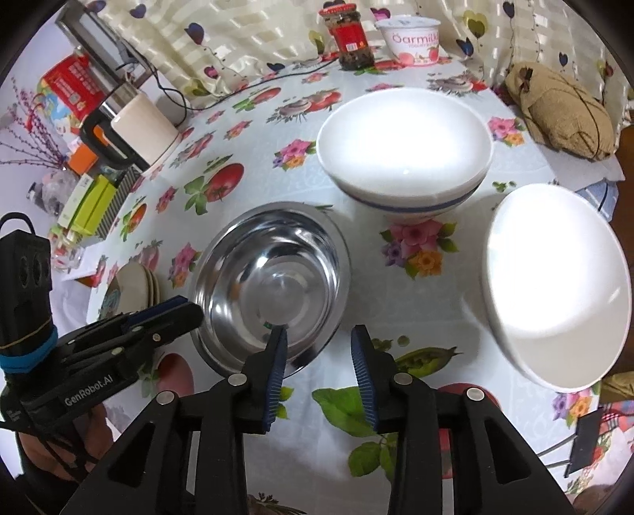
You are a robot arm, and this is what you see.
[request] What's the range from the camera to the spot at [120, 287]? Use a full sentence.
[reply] Looking through the camera, the spot at [120, 287] is about 0.255 metres away.
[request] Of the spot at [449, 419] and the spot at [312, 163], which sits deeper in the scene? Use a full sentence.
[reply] Between the spot at [449, 419] and the spot at [312, 163], the one lying at greater depth is the spot at [312, 163].
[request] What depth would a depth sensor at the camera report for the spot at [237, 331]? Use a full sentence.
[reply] From the viewpoint of this photo, the spot at [237, 331] is 0.177 metres away.
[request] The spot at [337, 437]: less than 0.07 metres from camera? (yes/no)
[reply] No.
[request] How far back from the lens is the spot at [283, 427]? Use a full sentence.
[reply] From where the picture was taken, the spot at [283, 427] is about 0.147 metres away.
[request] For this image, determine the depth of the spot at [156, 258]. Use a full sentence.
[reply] From where the picture was taken, the spot at [156, 258] is about 0.287 metres away.
